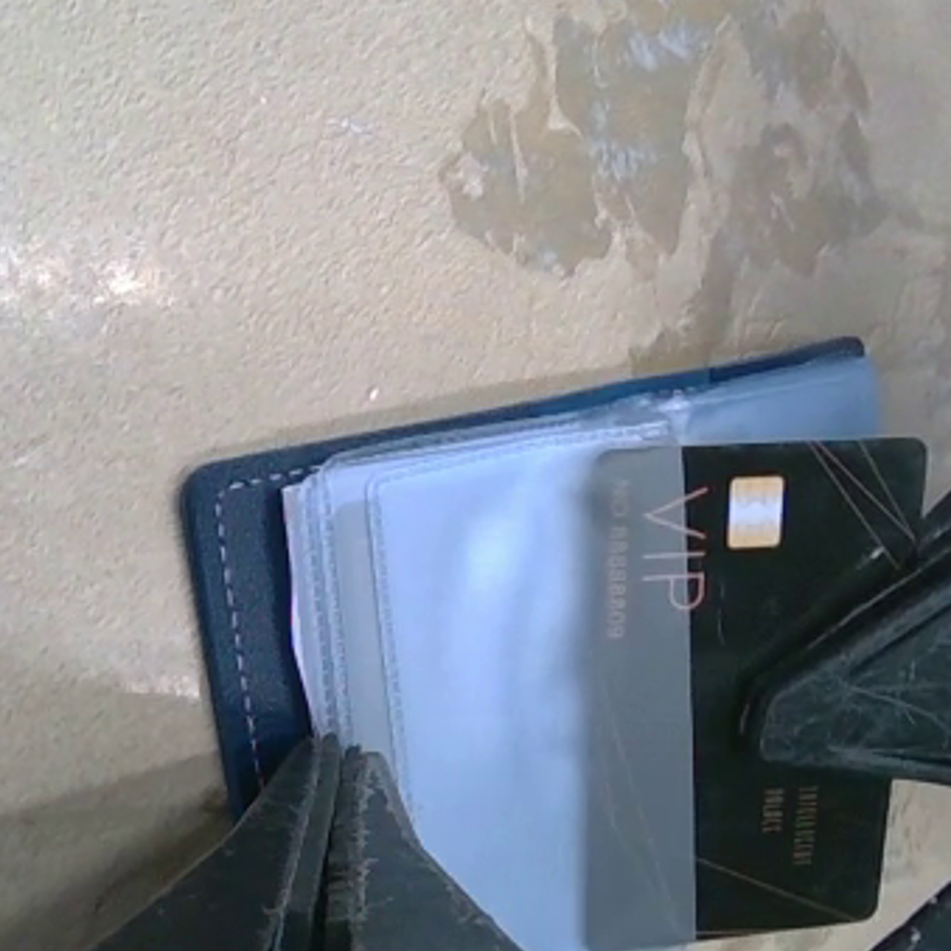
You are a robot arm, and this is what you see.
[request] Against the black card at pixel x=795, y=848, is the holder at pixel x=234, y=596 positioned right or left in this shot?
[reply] left
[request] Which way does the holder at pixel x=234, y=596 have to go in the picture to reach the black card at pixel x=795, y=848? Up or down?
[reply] down
